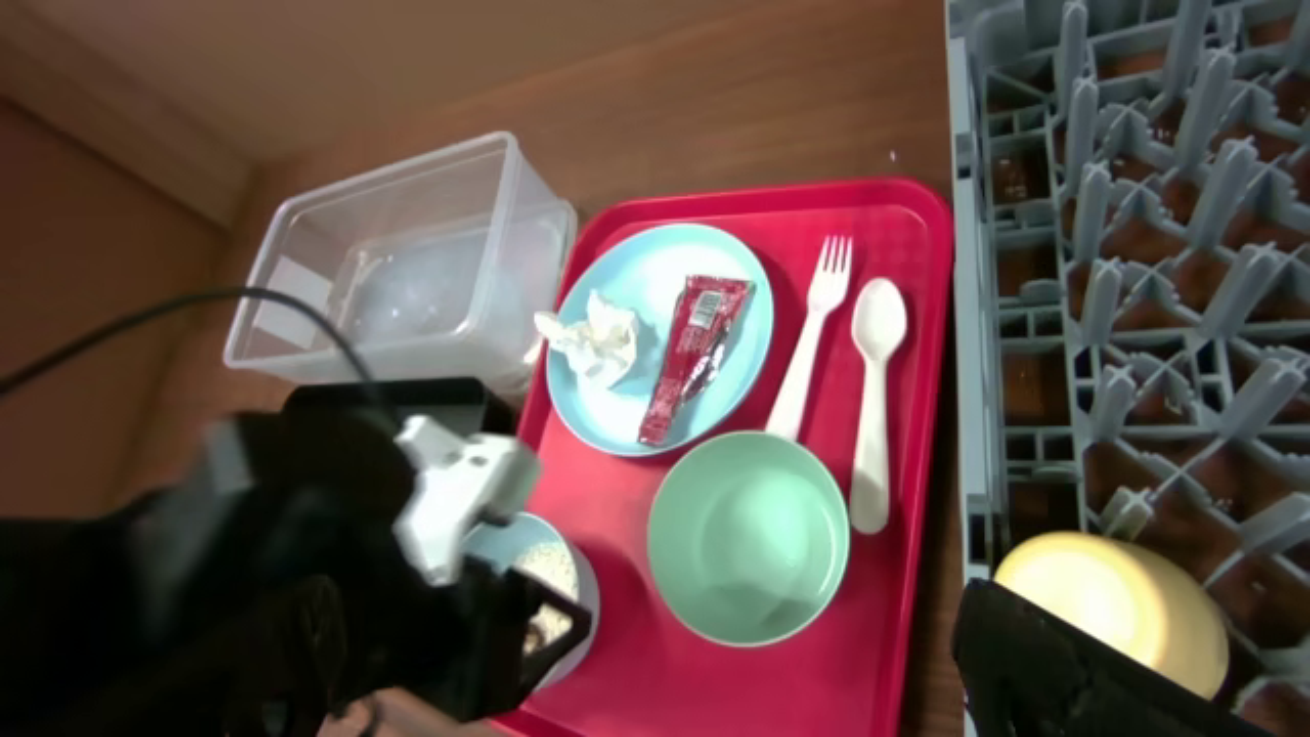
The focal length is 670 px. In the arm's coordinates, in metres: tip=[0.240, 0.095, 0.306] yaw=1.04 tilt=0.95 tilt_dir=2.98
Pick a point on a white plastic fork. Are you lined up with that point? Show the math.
White plastic fork: at (830, 283)
Spot straight below the gripper: (915, 658)
Gap right in the picture: about -0.020 m
Gap up in the picture: about 0.234 m
Picture right, in the arm's axes = (cos(yaw), sin(yaw)) = (cos(1.04), sin(1.04)) = (0.506, 0.862)
Picture up, in the arm's axes = (-sin(yaw), cos(yaw)) = (-0.862, 0.506)
Move = gap right * picture right + gap up * picture up = -0.020 * (0.506, 0.862) + 0.234 * (-0.862, 0.506) = (-0.212, 0.101) m
Goal = tip + move = (0.240, 0.095) + (-0.212, 0.101) = (0.028, 0.196) m
Length of the move = sqrt((-0.212)^2 + 0.101^2) = 0.235 m
Lined up (within 0.02 m)? 0.235 >= 0.02, so no
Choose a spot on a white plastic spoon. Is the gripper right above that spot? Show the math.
White plastic spoon: at (881, 306)
Spot straight below the gripper: (915, 658)
Gap right in the picture: about 0.011 m (measured in the arm's xy plane; from this camera angle, the point appears left of the landing spot)
Gap up in the picture: about 0.207 m
Picture right, in the arm's axes = (cos(yaw), sin(yaw)) = (cos(1.04), sin(1.04)) = (0.506, 0.862)
Picture up, in the arm's axes = (-sin(yaw), cos(yaw)) = (-0.862, 0.506)
Move = gap right * picture right + gap up * picture up = 0.011 * (0.506, 0.862) + 0.207 * (-0.862, 0.506) = (-0.173, 0.114) m
Goal = tip + move = (0.240, 0.095) + (-0.173, 0.114) = (0.067, 0.209) m
Length of the move = sqrt((-0.173)^2 + 0.114^2) = 0.207 m
Lined up (within 0.02 m)? 0.207 >= 0.02, so no
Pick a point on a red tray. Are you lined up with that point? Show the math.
Red tray: at (658, 684)
Spot straight below the gripper: (915, 658)
Gap right in the picture: about -0.154 m
Gap up in the picture: about -0.015 m
Picture right, in the arm's axes = (cos(yaw), sin(yaw)) = (cos(1.04), sin(1.04)) = (0.506, 0.862)
Picture up, in the arm's axes = (-sin(yaw), cos(yaw)) = (-0.862, 0.506)
Move = gap right * picture right + gap up * picture up = -0.154 * (0.506, 0.862) + (-0.015) * (-0.862, 0.506) = (-0.065, -0.140) m
Goal = tip + move = (0.240, 0.095) + (-0.065, -0.140) = (0.175, -0.045) m
Length of the move = sqrt((-0.065)^2 + (-0.140)^2) = 0.154 m
Lined up (within 0.02 m)? 0.154 >= 0.02, so no
